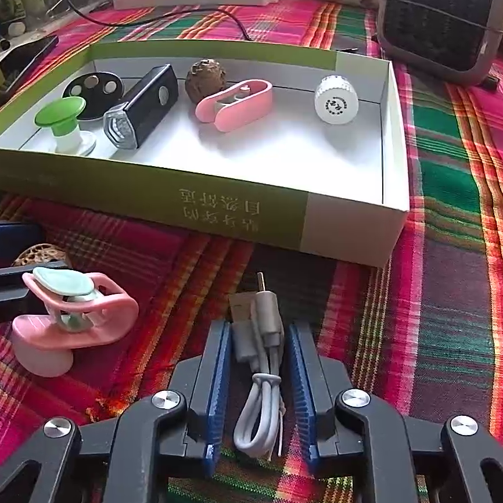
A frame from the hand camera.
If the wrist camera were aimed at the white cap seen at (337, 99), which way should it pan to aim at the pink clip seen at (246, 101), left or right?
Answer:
left
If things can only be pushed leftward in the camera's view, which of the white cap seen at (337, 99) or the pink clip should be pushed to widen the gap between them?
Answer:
the pink clip
